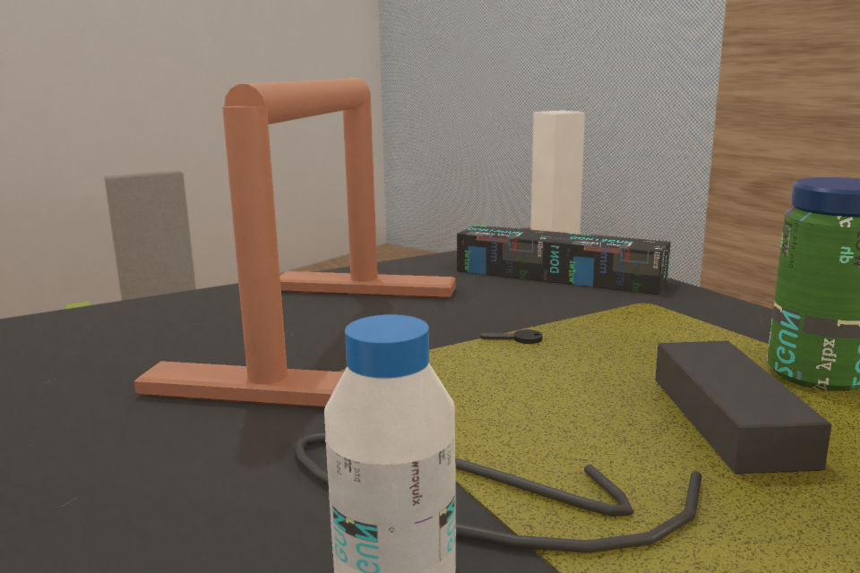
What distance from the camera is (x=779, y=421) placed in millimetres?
349

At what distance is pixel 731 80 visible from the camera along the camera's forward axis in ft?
3.079

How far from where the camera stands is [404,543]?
0.262 m

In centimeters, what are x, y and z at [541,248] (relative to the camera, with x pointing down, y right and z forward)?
(-3.5, 10.2, 67.2)

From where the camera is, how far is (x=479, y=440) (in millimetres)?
390

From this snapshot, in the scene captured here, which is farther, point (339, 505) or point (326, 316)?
point (326, 316)

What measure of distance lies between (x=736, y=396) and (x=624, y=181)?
3.513m

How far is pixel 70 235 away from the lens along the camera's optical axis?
3240 millimetres

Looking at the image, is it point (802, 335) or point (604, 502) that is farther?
point (802, 335)

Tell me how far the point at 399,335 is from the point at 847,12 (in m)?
0.781

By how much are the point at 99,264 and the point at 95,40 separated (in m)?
0.985

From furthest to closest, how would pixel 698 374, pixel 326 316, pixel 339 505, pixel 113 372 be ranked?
pixel 326 316, pixel 113 372, pixel 698 374, pixel 339 505

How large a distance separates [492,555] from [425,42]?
14.117 ft

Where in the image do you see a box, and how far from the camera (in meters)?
[565, 258], 0.664 meters

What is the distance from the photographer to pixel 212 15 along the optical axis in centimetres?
360.7

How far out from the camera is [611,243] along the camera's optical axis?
65.3 centimetres

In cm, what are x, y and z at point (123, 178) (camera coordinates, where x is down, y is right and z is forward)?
(-38.9, -110.6, 264.6)

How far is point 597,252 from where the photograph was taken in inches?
25.55

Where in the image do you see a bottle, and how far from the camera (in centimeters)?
[391, 453], 25.1 centimeters
